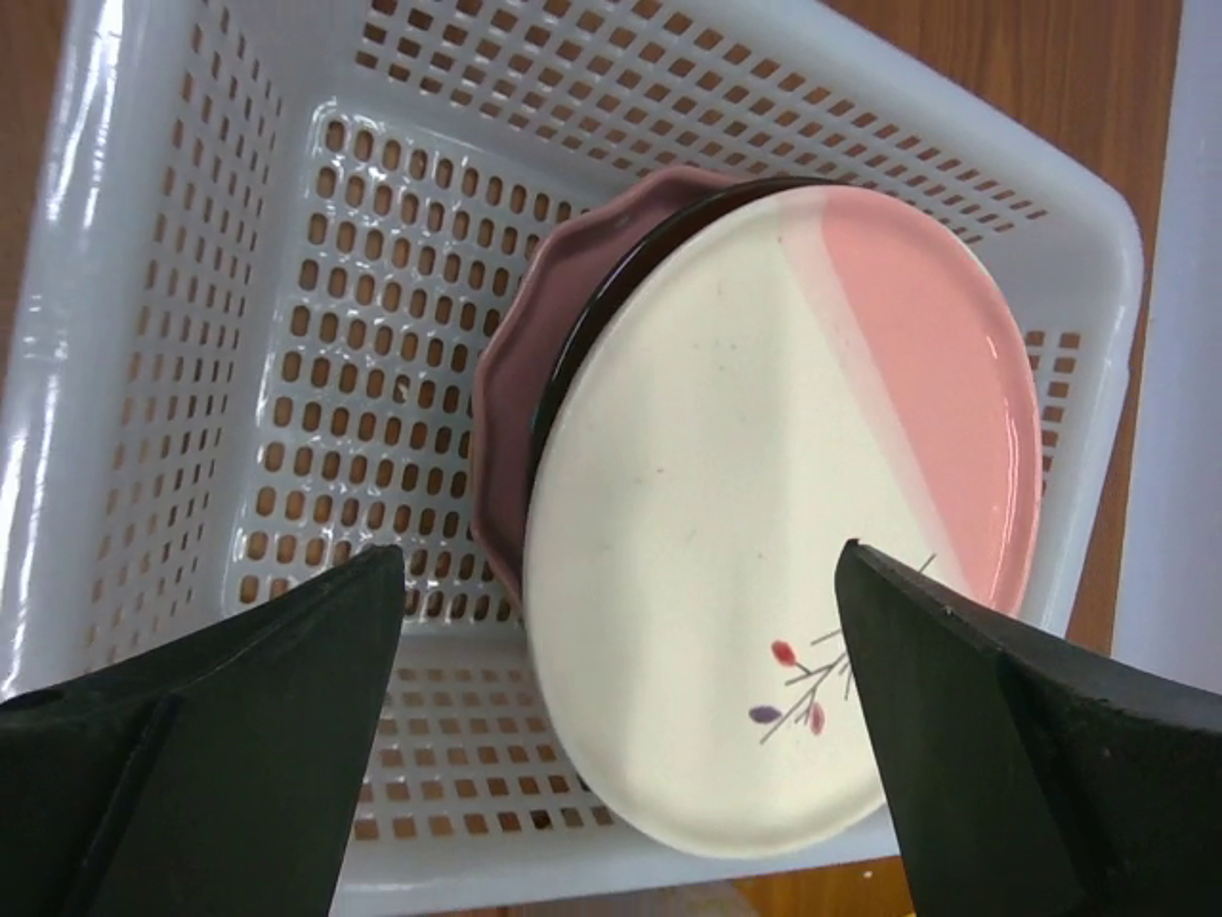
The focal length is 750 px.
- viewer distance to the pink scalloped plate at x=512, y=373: 24.7 centimetres
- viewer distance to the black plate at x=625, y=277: 21.2 centimetres
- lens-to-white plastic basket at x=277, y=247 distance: 24.5 centimetres
